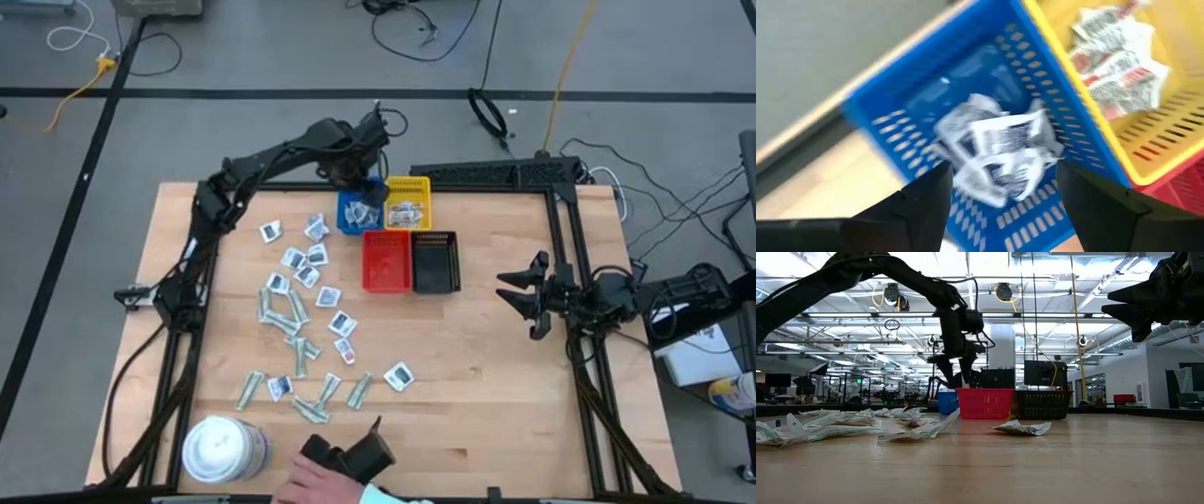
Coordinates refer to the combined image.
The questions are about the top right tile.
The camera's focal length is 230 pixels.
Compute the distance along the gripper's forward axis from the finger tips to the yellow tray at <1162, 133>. Along the gripper's pointing direction, the yellow tray at <1162, 133> lies ahead of the fingertips by 0.055 meters.
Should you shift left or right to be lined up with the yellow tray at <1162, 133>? Relative to the end effector, the yellow tray at <1162, 133> falls on the right.
